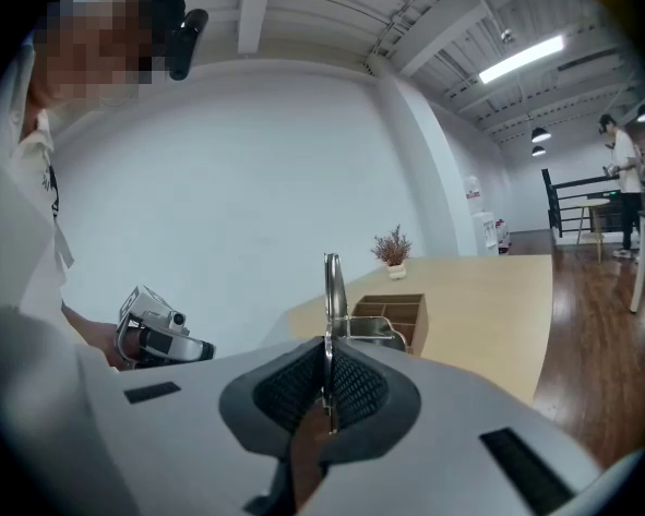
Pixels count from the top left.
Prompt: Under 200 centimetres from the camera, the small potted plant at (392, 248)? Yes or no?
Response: yes

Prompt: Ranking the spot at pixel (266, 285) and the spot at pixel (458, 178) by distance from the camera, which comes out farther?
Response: the spot at pixel (458, 178)

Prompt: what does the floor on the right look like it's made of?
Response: Wood, or a wood-look laminate.

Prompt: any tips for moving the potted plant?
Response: Grip it gently by the pot and keep it upright, so the dry-looking sprigs don't get crushed.

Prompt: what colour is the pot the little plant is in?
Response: The plant's pot is white.

